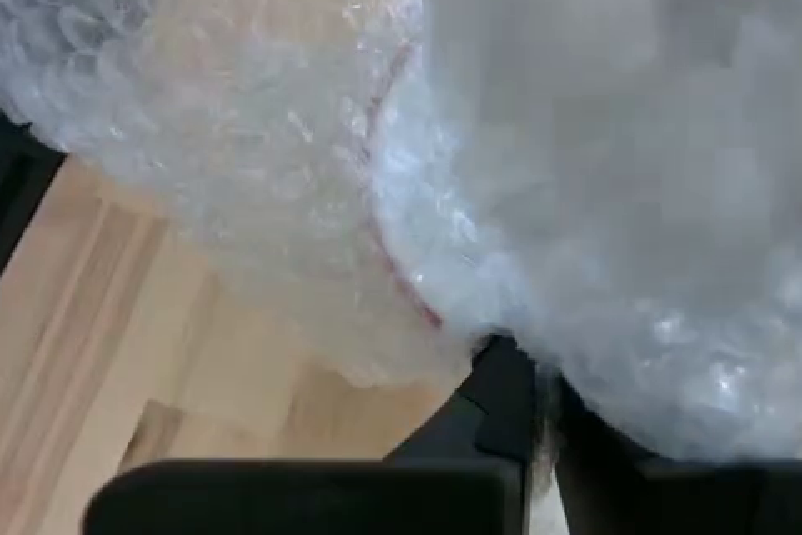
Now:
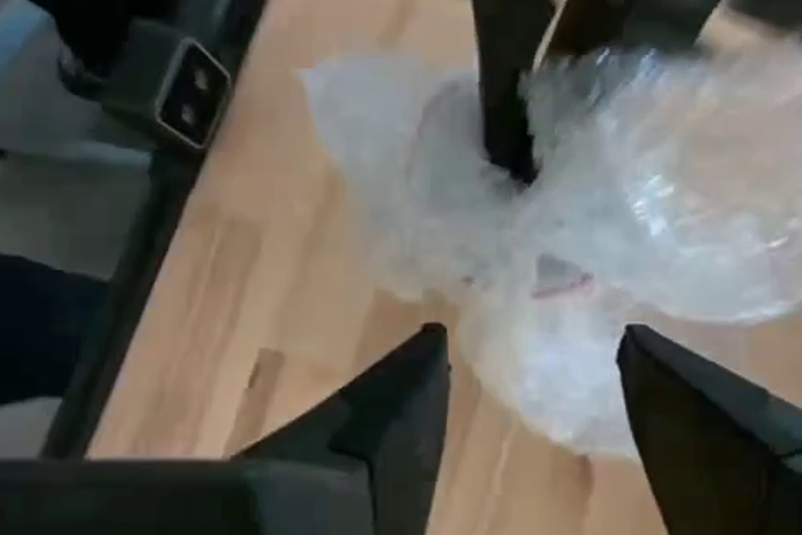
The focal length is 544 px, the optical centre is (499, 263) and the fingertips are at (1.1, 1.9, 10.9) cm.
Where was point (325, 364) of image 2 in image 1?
[244, 427]
